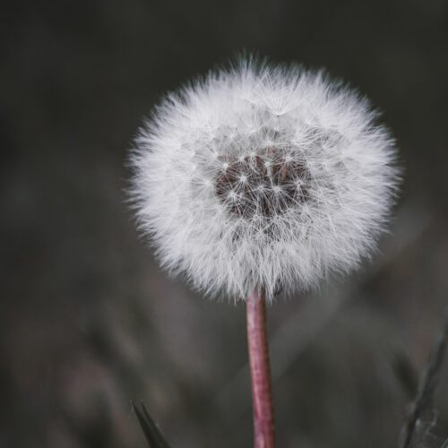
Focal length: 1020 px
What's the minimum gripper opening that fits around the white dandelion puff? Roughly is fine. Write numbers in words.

Five centimetres

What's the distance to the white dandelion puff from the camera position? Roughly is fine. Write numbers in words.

Seventeen centimetres

